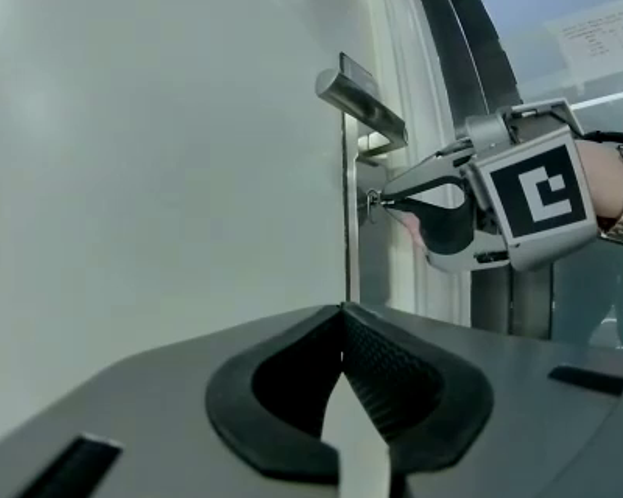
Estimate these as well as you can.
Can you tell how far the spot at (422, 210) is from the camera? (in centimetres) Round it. That's 19 centimetres.
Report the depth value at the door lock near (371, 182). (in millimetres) Looks like 250 millimetres.
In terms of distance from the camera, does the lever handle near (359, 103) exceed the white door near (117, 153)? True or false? True
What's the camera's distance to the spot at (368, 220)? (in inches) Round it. That's 10 inches.
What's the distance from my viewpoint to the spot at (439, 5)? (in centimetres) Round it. It's about 41 centimetres away.
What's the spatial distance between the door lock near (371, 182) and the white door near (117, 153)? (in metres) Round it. I get 0.23 metres.
